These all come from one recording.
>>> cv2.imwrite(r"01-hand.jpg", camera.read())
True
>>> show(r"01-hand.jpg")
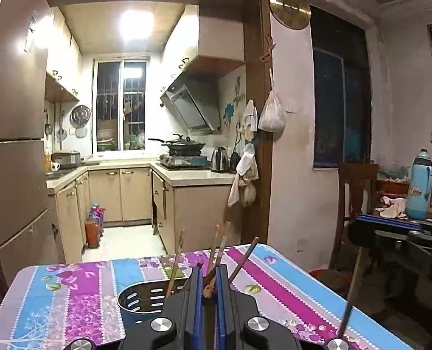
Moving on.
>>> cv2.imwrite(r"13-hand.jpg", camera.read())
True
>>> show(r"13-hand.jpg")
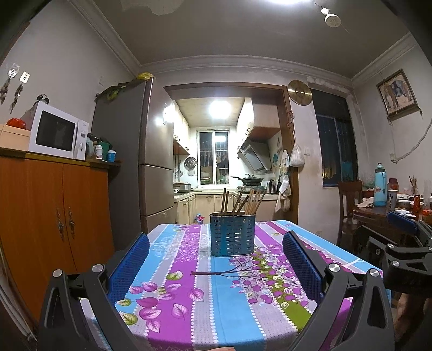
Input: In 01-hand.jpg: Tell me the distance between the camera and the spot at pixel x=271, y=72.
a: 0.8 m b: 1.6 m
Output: b
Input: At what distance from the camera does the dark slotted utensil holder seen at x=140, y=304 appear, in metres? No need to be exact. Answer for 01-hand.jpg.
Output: 0.3 m
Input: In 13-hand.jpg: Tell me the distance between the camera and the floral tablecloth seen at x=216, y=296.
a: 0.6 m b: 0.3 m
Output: b
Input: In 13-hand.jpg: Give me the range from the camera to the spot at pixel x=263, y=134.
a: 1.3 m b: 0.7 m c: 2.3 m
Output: c
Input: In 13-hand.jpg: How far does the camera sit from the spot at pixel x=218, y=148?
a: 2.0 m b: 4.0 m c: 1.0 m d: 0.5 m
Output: b
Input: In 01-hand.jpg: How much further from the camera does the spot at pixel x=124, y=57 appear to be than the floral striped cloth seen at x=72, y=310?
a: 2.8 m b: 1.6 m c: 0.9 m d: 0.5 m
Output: a
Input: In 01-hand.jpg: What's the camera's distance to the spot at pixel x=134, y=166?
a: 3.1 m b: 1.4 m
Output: a
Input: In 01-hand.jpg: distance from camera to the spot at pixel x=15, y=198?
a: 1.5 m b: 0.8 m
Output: b
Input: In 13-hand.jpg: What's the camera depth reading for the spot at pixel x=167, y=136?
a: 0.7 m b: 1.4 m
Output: b
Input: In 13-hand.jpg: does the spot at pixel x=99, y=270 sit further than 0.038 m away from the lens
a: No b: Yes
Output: b
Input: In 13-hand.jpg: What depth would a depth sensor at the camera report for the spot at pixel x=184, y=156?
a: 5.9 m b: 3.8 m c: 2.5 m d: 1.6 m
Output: b
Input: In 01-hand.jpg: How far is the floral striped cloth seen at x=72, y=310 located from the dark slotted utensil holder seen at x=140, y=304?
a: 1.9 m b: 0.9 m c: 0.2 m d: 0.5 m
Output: c
